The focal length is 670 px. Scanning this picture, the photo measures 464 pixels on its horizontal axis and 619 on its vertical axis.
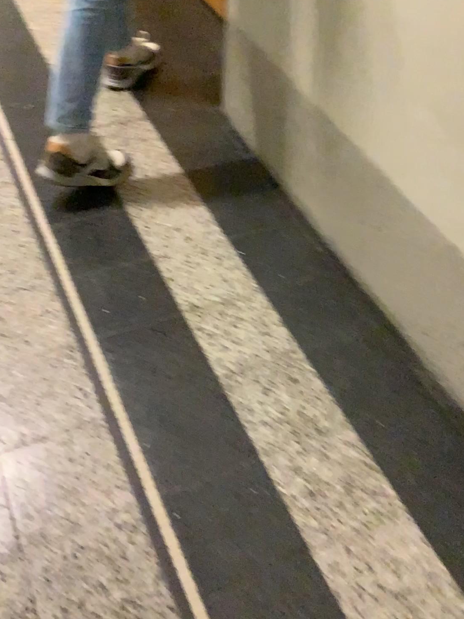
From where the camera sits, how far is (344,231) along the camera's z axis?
1.68 metres

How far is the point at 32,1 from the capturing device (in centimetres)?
259

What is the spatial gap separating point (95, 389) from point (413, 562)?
684 mm

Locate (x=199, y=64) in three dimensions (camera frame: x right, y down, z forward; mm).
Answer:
(-114, -860, 2347)

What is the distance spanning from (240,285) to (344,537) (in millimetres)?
643

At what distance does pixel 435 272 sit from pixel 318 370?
318mm

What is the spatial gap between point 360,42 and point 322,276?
1.76 feet

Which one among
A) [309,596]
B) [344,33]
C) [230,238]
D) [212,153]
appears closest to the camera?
[309,596]

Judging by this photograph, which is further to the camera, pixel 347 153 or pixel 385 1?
pixel 347 153

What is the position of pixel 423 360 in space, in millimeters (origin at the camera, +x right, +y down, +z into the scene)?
(424, 114, 1470)

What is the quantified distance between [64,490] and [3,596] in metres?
0.19

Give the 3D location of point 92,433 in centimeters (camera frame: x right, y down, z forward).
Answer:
(-27, 24, 129)

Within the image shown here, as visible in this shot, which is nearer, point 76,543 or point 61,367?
point 76,543

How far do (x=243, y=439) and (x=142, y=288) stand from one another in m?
0.46

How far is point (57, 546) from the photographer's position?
1.14m

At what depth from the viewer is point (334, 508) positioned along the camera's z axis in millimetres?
1206

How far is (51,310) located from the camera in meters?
1.50

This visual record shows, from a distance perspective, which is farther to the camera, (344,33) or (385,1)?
(344,33)

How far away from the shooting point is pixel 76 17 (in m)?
1.53

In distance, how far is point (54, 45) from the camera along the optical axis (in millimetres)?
2377

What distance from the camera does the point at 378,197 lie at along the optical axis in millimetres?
1498

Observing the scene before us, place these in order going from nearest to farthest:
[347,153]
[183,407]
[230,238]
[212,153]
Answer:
[183,407] → [347,153] → [230,238] → [212,153]

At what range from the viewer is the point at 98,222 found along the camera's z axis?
173 cm
